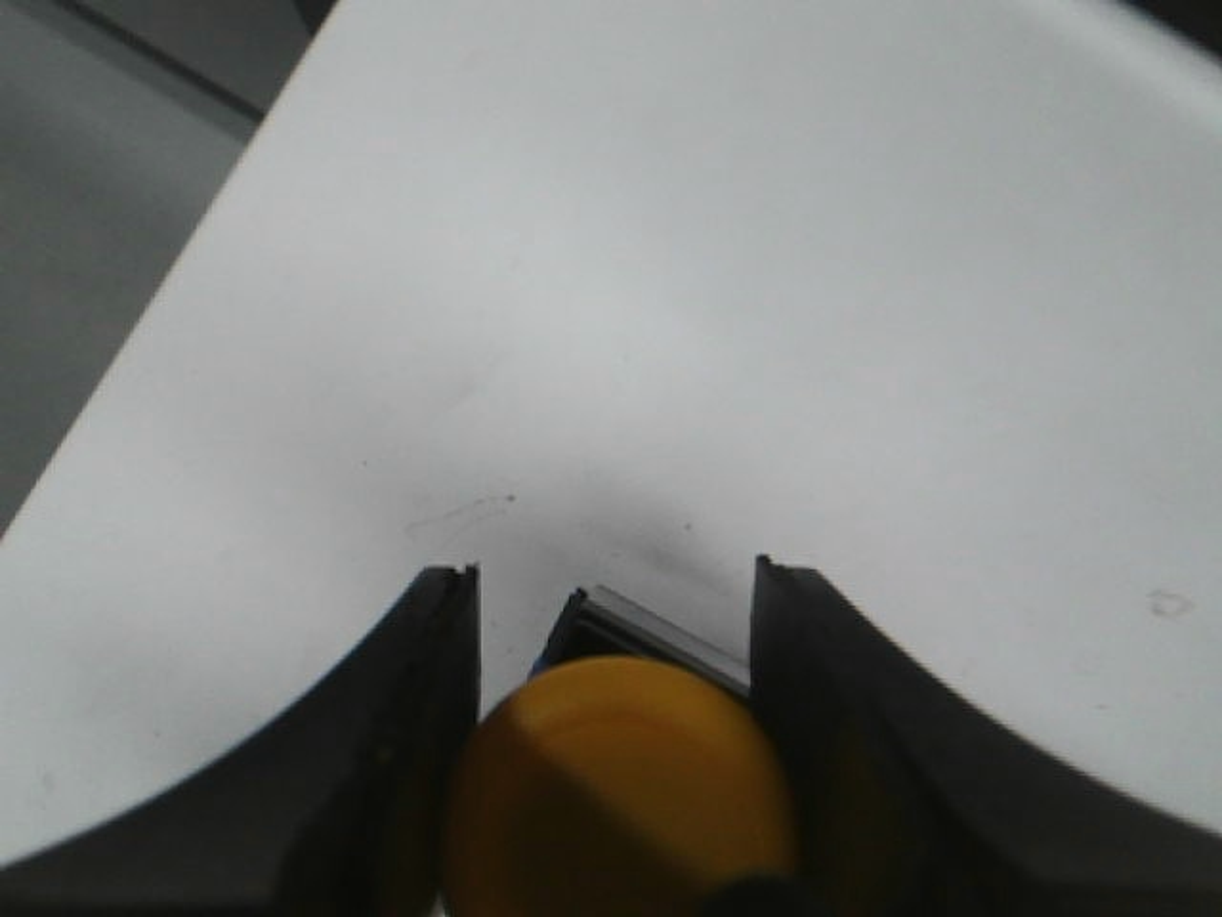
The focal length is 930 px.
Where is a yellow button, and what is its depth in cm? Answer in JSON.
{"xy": [623, 784], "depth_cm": 10.1}
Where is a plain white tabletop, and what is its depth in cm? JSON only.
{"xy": [766, 289], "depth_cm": 21.6}
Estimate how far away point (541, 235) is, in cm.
21.4
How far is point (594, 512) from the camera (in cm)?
20.9
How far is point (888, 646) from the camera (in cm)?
10.1
